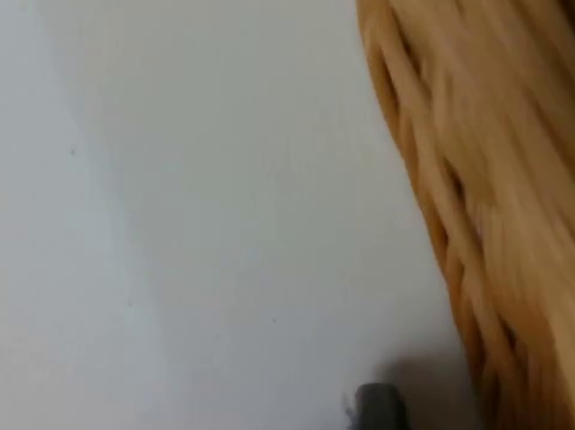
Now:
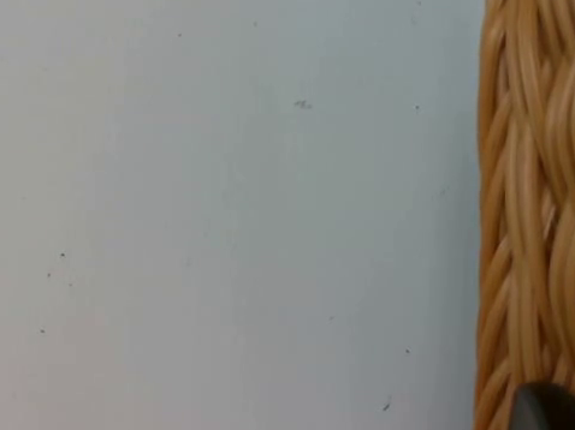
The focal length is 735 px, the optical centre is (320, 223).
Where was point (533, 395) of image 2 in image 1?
on the gripper
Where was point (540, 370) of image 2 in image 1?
moved
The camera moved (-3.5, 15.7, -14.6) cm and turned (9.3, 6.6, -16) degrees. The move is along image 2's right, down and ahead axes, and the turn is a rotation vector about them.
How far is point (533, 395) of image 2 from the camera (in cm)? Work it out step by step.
Same point in image 1: it moves with the camera, so can't triangulate
Depth by eye ≈ 11.0 cm
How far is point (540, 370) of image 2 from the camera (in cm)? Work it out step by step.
Same point in image 1: it moved, so can't triangulate
Depth by eye ≈ 13.2 cm
